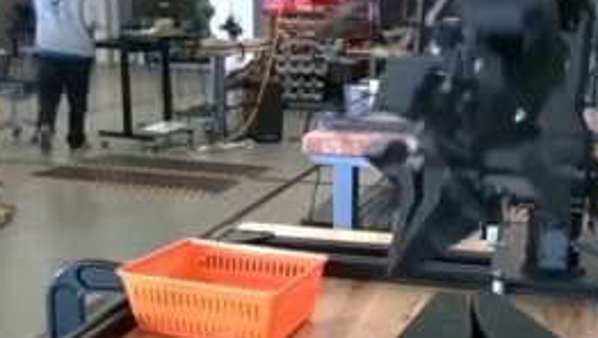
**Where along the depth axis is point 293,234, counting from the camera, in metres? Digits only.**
0.904

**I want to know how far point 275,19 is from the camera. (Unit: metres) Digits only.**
4.954

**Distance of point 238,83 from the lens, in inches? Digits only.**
207.4

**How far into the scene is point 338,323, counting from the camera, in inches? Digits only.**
26.6

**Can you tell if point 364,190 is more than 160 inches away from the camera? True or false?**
false

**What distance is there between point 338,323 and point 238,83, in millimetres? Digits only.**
4670

